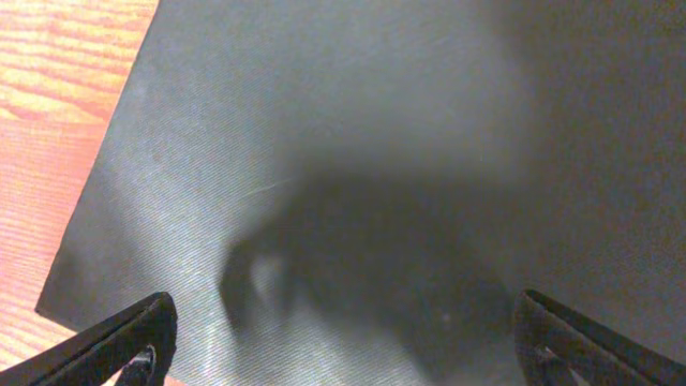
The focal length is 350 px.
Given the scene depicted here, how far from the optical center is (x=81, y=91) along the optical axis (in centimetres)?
25.1

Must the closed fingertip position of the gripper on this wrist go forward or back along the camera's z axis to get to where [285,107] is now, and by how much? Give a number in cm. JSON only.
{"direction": "forward", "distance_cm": 2.9}

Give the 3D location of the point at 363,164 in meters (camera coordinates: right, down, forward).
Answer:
(0.008, -0.009, 0.116)

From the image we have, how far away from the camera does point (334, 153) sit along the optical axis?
0.118 metres

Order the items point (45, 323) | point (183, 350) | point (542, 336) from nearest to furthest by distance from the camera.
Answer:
point (542, 336) < point (183, 350) < point (45, 323)

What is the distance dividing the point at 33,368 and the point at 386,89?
0.368 ft

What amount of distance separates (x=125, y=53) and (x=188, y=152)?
17.3 cm

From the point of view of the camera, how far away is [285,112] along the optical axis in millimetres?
123

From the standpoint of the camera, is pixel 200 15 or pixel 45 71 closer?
pixel 200 15

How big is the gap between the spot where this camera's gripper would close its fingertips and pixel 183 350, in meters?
0.058

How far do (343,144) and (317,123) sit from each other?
12 mm

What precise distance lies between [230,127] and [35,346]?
0.251m

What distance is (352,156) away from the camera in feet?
0.385

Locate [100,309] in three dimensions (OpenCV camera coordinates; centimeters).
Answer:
(-8.7, 4.3, 12.4)

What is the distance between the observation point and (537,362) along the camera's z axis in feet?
0.267

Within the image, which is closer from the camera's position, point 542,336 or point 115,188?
point 542,336

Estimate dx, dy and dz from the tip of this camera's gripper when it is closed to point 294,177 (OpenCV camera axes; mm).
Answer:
(-15, -40, 24)

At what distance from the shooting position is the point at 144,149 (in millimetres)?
132

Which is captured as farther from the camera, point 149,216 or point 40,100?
point 40,100

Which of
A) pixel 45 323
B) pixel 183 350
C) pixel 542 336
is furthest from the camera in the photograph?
pixel 45 323

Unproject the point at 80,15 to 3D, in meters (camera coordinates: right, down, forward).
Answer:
(-0.193, -0.131, 0.257)

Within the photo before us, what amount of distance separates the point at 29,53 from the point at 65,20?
0.039m

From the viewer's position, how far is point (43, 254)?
0.249 m

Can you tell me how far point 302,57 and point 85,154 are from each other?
8.25 inches

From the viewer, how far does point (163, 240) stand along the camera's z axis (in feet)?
0.406

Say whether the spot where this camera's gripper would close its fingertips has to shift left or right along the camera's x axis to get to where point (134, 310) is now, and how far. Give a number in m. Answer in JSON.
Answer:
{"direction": "left", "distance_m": 0.049}

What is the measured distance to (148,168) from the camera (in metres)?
0.130
